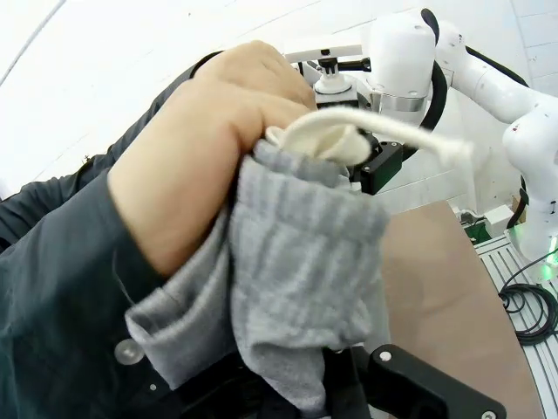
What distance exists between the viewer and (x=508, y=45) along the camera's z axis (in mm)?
1248

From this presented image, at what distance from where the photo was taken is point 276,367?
0.287 ft

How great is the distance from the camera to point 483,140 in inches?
58.83

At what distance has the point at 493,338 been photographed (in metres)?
0.424

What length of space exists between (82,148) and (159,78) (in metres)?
0.822

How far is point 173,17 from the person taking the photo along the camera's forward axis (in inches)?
57.82

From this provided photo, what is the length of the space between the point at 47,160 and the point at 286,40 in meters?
2.004

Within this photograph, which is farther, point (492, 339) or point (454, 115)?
point (454, 115)

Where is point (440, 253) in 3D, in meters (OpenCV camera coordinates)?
(0.373, 0.092, 0.655)

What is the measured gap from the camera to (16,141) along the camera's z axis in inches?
77.61

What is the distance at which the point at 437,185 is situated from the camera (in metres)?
1.683

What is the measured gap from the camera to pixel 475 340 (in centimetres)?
44.0

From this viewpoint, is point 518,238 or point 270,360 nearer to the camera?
point 270,360

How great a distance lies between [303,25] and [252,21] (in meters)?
0.276

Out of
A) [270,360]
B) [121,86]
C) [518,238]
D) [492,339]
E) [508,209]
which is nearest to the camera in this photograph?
[270,360]

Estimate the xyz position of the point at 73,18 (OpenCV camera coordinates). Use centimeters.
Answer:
(-132.3, -125.9, 144.8)

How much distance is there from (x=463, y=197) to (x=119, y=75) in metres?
2.237

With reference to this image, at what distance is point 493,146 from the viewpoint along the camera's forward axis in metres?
1.499

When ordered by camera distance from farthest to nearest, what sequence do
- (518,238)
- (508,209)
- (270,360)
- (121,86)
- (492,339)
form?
(121,86) → (508,209) → (518,238) → (492,339) → (270,360)

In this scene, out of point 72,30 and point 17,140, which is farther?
point 17,140

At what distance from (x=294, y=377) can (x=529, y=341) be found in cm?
68.3

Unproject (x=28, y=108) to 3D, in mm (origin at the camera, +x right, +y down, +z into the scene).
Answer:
(-1937, -812, 1799)

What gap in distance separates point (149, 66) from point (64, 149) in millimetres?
971
